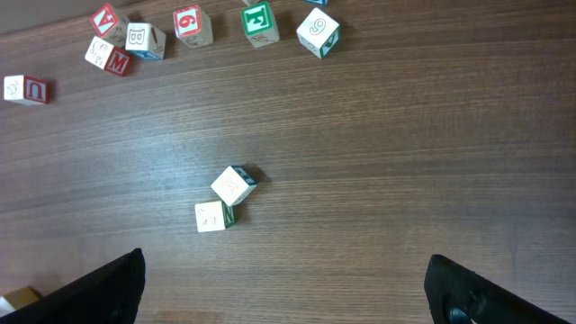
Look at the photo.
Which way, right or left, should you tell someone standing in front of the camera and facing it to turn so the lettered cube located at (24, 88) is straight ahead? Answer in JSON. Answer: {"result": "right"}
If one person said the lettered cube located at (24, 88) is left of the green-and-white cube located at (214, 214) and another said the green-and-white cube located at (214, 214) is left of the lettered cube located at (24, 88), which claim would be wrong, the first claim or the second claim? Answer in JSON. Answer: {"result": "the second claim"}
